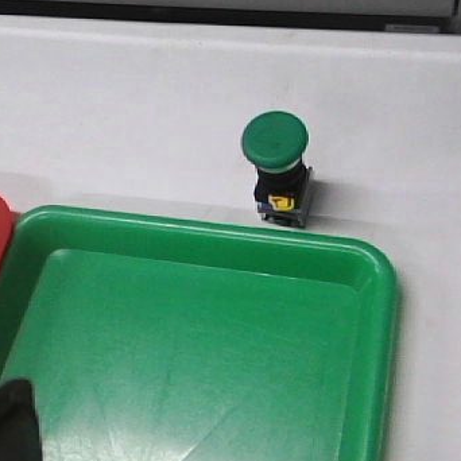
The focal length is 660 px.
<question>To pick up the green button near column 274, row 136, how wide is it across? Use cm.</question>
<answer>I'd put it at 3.7 centimeters.</answer>
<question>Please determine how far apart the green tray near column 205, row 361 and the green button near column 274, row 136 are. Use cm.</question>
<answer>I get 13.9 centimeters.</answer>
